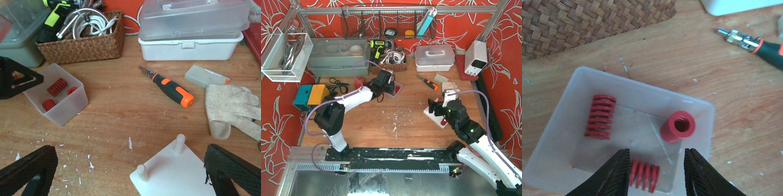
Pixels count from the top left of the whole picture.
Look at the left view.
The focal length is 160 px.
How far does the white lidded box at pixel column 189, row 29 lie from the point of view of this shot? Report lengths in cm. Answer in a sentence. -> The estimated depth of the white lidded box at pixel column 189, row 29 from the camera is 39.3 cm.
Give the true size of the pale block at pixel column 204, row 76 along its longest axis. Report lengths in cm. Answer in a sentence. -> Based on the photo, the length of the pale block at pixel column 204, row 76 is estimated at 8.7 cm.
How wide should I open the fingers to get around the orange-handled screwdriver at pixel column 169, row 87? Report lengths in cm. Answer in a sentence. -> The orange-handled screwdriver at pixel column 169, row 87 is roughly 3.3 cm across.
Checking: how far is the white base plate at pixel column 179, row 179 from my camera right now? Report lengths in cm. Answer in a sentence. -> The white base plate at pixel column 179, row 179 appears at a camera distance of 26.6 cm.
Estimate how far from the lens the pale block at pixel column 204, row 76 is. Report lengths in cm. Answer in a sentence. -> The pale block at pixel column 204, row 76 has a depth from the camera of 39.8 cm.
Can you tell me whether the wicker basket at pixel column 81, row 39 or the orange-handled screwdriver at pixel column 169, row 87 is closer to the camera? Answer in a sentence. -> Of the wicker basket at pixel column 81, row 39 and the orange-handled screwdriver at pixel column 169, row 87, the shallower in depth is the orange-handled screwdriver.
